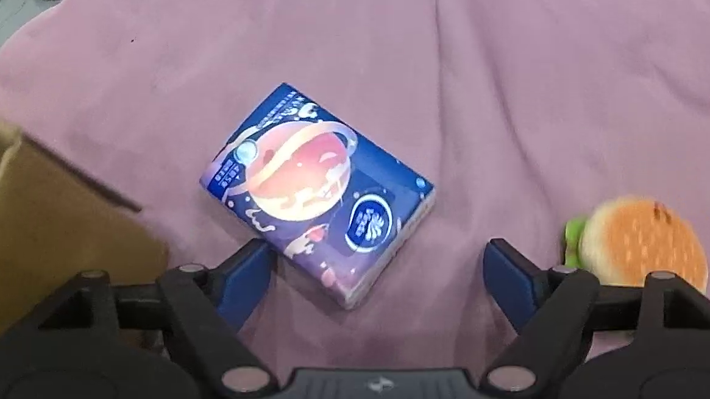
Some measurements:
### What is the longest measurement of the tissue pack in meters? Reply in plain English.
Around 0.069 metres long.

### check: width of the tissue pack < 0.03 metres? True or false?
False

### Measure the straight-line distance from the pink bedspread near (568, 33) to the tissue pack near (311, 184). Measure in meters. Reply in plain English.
The distance is about 0.151 metres.

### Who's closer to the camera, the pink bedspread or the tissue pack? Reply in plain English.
That's the tissue pack.

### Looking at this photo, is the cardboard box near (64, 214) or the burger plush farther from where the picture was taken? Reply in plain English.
The burger plush is further away.

